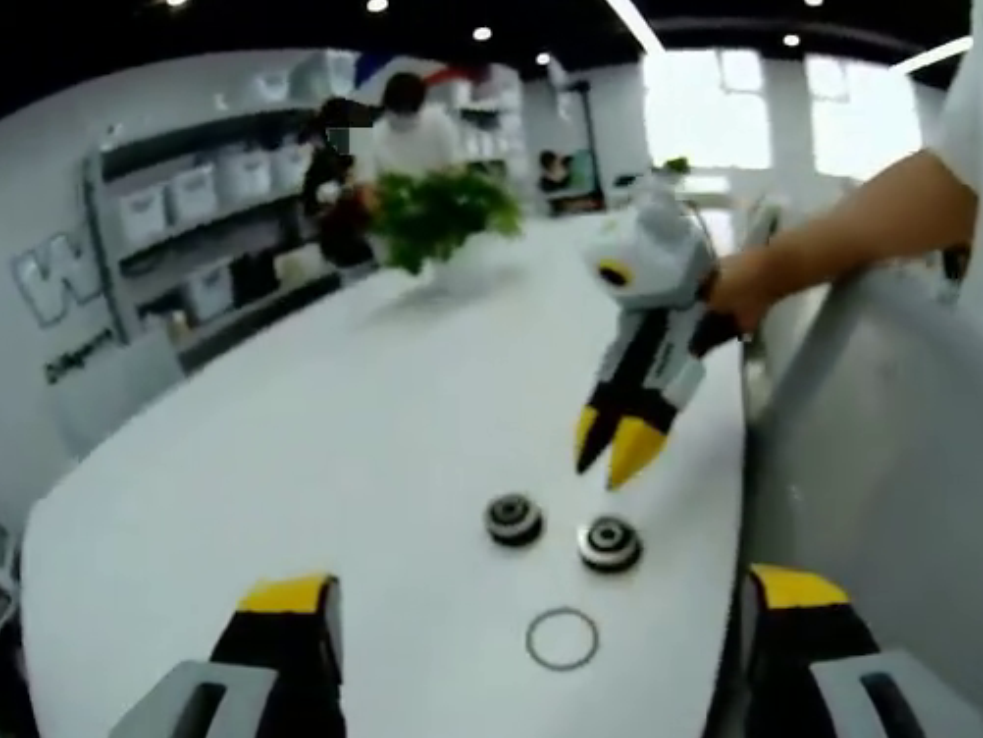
Question: Benchmarked against the green plant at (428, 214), is the small metal wheel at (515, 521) farther or closer from the viewer's standpoint?
A. closer
B. farther
Answer: A.

Question: Is the small metal wheel narrow enough to grasp if the fingers open to 90 mm?
A. Yes
B. No
Answer: A.

Question: Image-space vertical direction of the small metal wheel relative to the green plant: up or down?
A. up
B. down
Answer: B.

